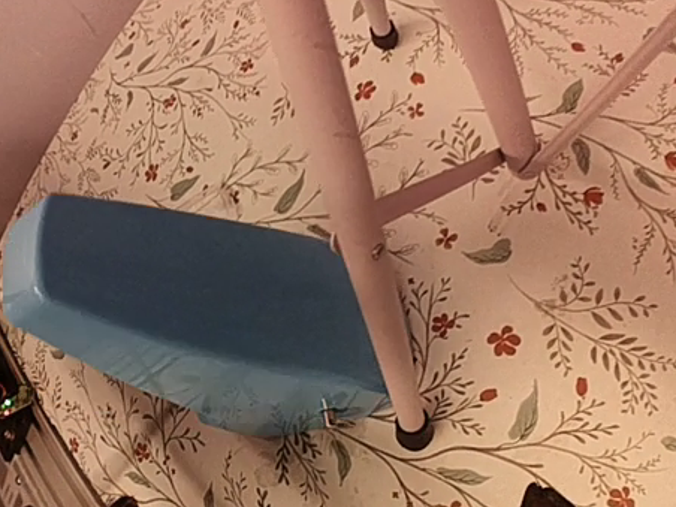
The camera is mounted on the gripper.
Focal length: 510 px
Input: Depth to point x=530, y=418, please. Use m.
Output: Around 0.238m.
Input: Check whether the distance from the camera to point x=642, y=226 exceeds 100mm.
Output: Yes.
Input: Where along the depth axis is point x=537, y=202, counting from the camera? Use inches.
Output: Around 10.6in.
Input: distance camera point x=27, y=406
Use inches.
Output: Around 16.6in.
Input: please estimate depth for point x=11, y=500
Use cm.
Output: Around 40.8cm.
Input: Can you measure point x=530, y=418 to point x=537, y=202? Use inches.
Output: Around 4.6in.
